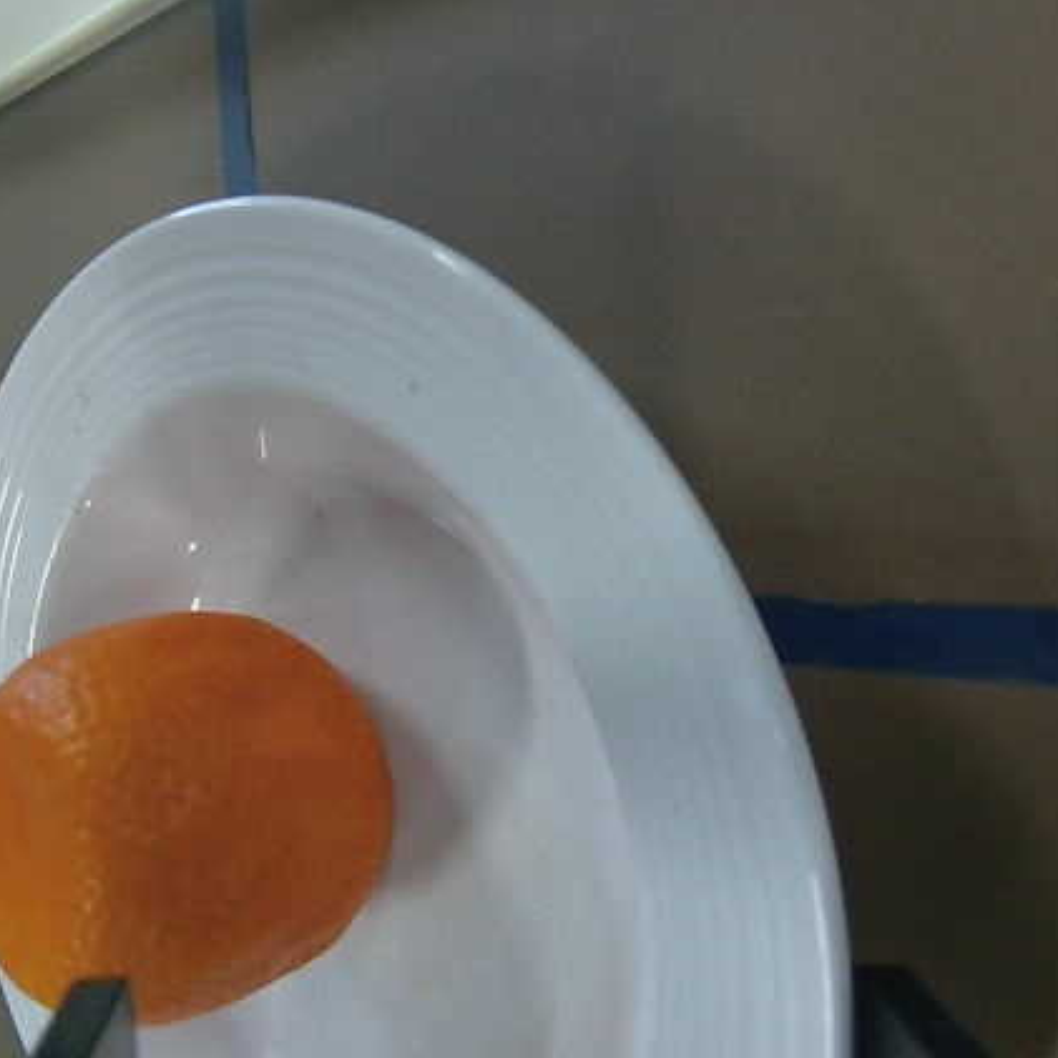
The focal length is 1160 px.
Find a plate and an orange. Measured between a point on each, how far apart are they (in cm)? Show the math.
Plate: at (282, 413), depth: about 20.3 cm
Orange: at (172, 792), depth: about 18.1 cm
Gap in the image plane: about 6.4 cm
Depth gap = 20.3 - 18.1 = 2.2 cm
Straight-line distance = sqrt(gap in the image plane^2 + depth gap^2) = sqrt(6.4^2 + 2.2^2) = 6.8 cm
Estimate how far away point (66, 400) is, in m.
0.24
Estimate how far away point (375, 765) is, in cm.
21.4
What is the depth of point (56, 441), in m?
0.24
